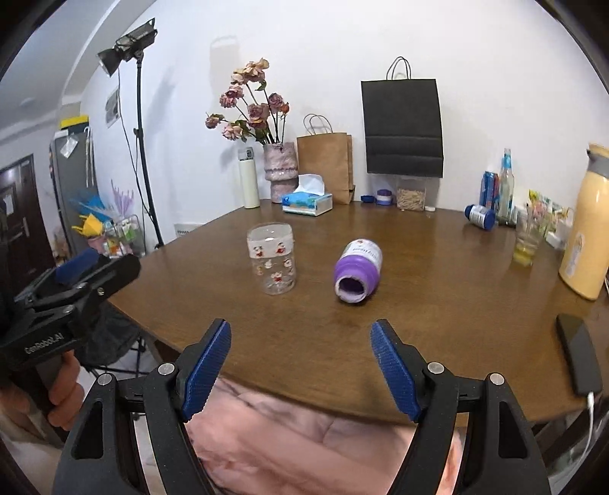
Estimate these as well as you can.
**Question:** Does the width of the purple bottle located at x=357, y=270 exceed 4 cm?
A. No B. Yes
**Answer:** B

